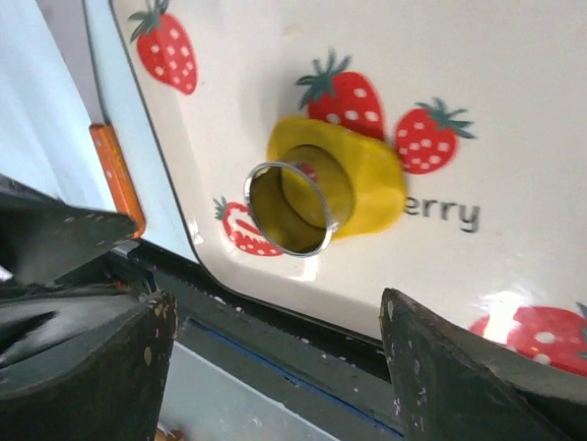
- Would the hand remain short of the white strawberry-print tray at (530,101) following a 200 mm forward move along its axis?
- No.
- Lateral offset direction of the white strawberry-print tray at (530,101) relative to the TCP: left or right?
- Right.
